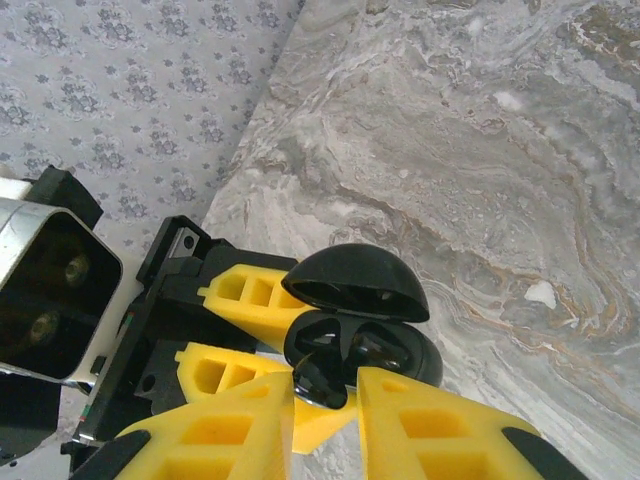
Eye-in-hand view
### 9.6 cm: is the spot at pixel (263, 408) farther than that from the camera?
no

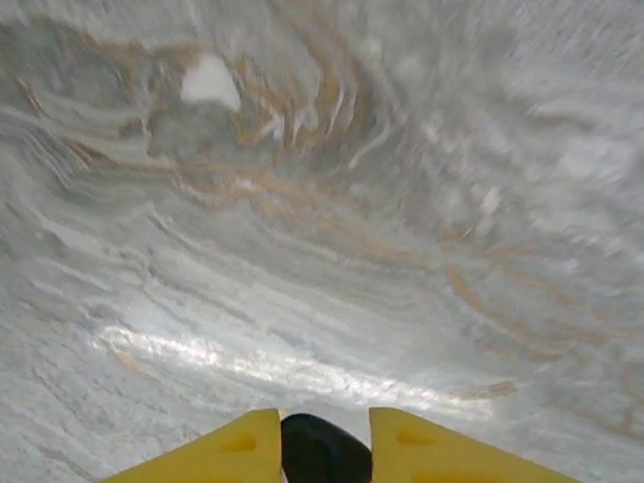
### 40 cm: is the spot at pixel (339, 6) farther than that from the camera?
no

